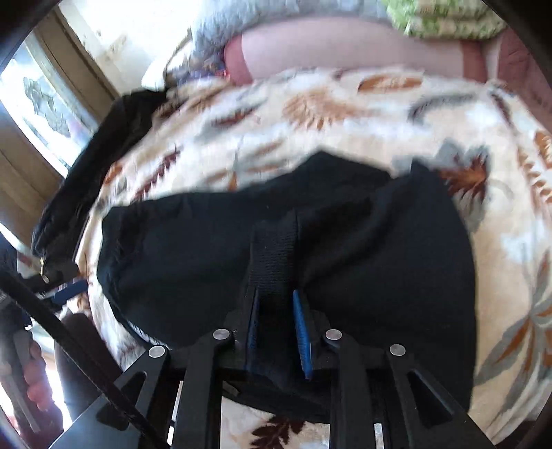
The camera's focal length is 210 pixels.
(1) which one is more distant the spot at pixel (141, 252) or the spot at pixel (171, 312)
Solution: the spot at pixel (141, 252)
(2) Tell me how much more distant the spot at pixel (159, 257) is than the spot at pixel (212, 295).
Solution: 1.1 inches
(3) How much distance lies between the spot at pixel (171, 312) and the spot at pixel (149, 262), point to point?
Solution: 2.4 inches
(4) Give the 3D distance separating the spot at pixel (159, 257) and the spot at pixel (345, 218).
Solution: 6.7 inches
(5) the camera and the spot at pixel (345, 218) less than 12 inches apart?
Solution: yes
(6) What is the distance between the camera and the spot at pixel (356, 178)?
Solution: 6.9 inches
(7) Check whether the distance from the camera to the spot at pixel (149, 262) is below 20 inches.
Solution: yes
